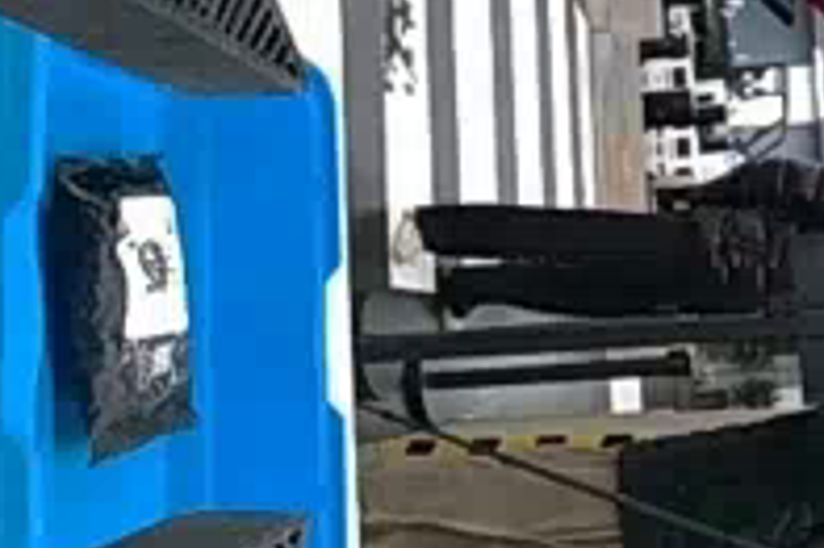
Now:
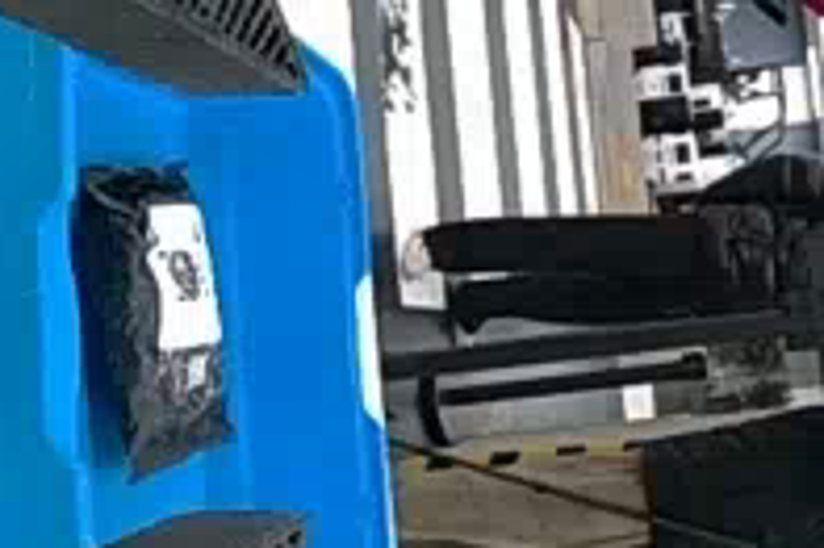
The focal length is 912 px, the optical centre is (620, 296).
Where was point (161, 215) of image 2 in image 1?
[132, 206]
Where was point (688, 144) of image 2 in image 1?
[689, 138]
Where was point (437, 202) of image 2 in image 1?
[431, 186]
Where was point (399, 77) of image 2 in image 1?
[400, 59]
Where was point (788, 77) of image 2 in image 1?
[793, 77]
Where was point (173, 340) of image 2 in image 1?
[139, 329]
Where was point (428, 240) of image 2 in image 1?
[421, 224]
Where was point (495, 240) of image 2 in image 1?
[488, 228]
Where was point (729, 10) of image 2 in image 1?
[737, 7]
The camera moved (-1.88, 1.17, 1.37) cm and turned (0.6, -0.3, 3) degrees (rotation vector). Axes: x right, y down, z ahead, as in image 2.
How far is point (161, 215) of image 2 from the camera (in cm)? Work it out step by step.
In image 1: (132, 206)
Lens distortion: small
With the camera's turn undone = (132, 206) rotated by (-0.6, 0.3, -3) degrees = (135, 241)
Parallax in x = 135 - 161 = -26 px
Pixels from centre = 135 - 620 = -485 px
Depth = (focal length * move right - pixels from centre * move ahead) / parallax = (912 * (-1.88) - (-485) * 1.37) / (-26) = (-1714.56 - (-664.45)) / (-26) = -1050.11 / (-26) = 40.4 cm
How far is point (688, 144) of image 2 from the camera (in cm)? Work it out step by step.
In image 1: (689, 138)
Lens distortion: small
With the camera's turn undone = (689, 138) rotated by (-0.6, 0.3, -3) degrees = (686, 144)
Parallax in x = 686 - 688 = -2 px, too small to triangulate
Depth: about 724.3 cm
